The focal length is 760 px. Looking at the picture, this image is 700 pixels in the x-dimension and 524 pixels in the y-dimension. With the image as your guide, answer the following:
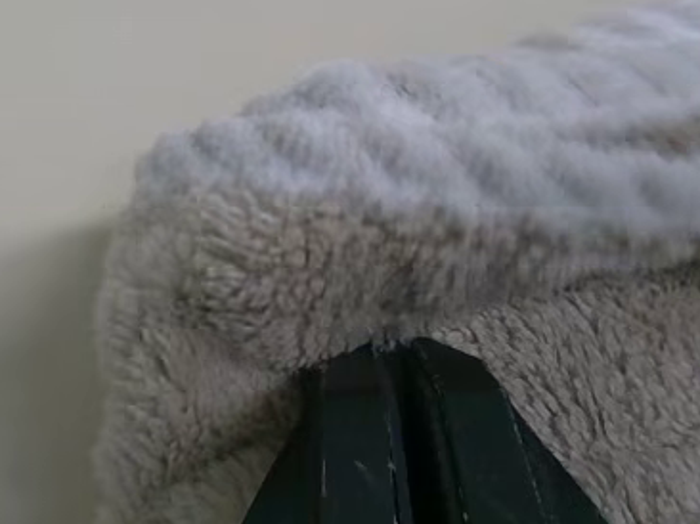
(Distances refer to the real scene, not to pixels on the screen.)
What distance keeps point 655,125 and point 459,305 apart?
43 mm

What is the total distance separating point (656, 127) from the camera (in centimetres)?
11.1

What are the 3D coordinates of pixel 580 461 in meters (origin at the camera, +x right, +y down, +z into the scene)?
(0.025, 0.022, 0.083)

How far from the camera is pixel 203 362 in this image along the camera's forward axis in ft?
0.287

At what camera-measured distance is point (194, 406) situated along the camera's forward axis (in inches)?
3.39

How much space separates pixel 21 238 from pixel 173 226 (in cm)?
2.6

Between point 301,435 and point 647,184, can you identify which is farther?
point 647,184

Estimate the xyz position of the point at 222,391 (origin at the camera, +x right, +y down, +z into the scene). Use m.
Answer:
(-0.015, 0.015, 0.087)

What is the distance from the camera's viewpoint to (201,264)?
87 mm

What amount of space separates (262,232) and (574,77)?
0.202 ft

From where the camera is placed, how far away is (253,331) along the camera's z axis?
0.286ft

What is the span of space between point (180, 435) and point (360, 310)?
25mm

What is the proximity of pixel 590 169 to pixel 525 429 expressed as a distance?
43mm

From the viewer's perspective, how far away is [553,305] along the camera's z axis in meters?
0.098

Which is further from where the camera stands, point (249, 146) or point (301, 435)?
point (249, 146)

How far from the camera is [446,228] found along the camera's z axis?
0.090 metres

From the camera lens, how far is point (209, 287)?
0.087 meters

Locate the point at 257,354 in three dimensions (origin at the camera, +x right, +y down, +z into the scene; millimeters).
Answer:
(-11, 11, 88)

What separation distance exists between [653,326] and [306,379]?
0.046 m

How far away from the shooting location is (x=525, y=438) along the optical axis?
0.230 feet
